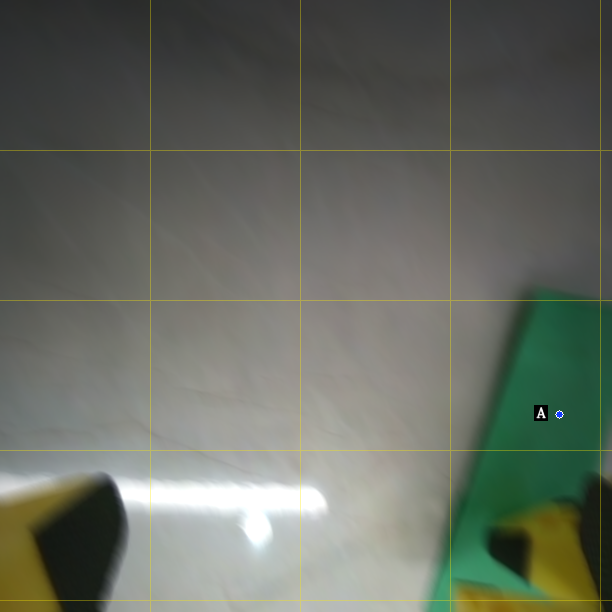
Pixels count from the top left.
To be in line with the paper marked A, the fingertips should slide 106 mm right.
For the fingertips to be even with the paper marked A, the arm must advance 135 mm.
